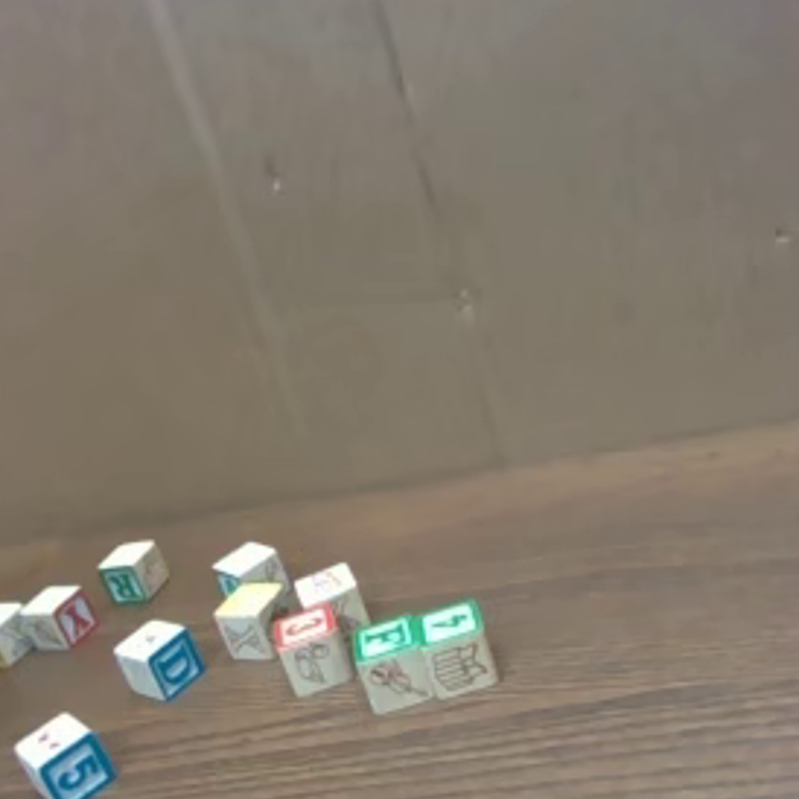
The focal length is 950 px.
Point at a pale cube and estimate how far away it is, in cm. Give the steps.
Location: (307, 640)
Edge pixels: (301, 614), (327, 686)
Size in pixels = √((327 − 301)² + (686 − 614)²) = 77 px
Actual size ≈ 3.8 cm
Depth = focal length × actual size ÷ size in pixels = 950 × 3.8 ÷ 77 = 46.9 cm
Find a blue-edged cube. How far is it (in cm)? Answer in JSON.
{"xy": [62, 756], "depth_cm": 44.0}
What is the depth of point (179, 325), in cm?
68.2
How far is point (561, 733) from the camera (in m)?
0.391
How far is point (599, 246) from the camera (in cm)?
57.0
